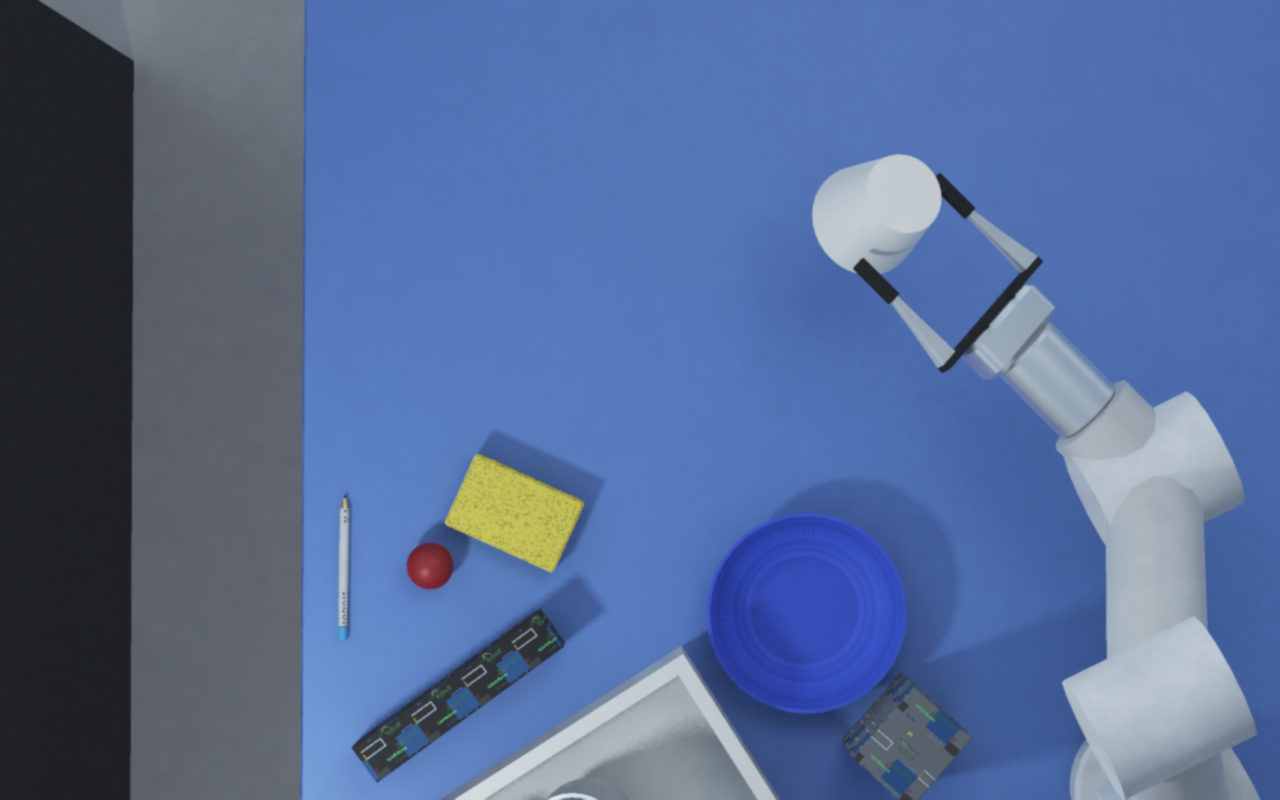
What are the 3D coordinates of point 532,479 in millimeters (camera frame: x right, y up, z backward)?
(-90, -67, -2366)

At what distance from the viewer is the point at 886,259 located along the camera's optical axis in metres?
2.166

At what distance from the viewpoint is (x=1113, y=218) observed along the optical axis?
2.390m

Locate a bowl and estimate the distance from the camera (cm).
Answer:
[806,613], 238.8 cm

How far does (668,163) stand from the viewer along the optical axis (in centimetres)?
238.9

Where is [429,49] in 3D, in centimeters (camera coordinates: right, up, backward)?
(-17.8, 29.7, -238.9)

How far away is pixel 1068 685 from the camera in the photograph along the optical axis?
6.660 feet

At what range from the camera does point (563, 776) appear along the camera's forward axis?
2.389 metres

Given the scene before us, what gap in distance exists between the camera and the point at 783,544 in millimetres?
2380

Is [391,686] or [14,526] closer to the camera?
[391,686]

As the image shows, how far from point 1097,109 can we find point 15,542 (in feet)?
3.597

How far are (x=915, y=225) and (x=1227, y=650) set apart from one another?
0.523 meters

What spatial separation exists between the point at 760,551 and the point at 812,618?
7.3 centimetres

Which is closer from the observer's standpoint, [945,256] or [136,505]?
[945,256]

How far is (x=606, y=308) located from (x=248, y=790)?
1147 mm

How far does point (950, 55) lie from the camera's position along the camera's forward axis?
2.389m

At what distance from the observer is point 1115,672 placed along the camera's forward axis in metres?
2.018

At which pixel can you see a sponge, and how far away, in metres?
[514, 512], 2.365 metres

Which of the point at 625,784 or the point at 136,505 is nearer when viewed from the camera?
the point at 625,784
